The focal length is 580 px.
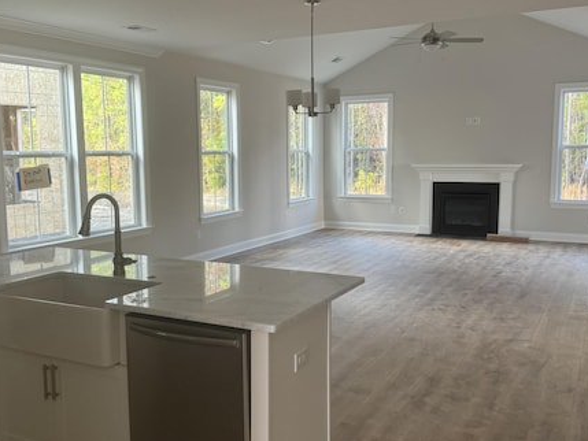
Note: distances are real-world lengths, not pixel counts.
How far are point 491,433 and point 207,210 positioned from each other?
5.36m

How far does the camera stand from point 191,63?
23.6ft

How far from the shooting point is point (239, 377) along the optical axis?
2023mm

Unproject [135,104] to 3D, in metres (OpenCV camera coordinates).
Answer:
(-1.77, -1.29, 6.37)

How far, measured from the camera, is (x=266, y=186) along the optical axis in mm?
8902

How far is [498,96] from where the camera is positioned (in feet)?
30.4

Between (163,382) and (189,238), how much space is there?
205 inches

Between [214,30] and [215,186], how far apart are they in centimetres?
267

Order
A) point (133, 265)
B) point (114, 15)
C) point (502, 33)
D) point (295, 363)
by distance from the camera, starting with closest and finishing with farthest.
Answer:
point (295, 363)
point (133, 265)
point (114, 15)
point (502, 33)

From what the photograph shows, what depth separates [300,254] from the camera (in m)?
8.11

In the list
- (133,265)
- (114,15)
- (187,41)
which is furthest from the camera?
(187,41)

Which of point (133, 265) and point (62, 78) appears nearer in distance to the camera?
point (133, 265)

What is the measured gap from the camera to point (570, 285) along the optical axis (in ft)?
20.6

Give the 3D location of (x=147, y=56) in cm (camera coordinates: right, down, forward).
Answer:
(-166, -185, 647)

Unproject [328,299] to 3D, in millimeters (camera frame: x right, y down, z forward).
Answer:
(136, 315, 2326)

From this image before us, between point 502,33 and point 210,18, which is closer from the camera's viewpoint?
point 210,18

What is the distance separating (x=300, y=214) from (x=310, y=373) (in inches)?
305

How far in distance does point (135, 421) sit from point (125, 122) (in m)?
4.57

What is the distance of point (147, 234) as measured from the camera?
656 cm

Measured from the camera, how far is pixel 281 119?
9206mm

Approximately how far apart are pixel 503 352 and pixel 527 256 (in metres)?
4.07

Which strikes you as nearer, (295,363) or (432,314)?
(295,363)

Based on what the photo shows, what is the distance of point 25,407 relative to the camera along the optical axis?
2.59 m
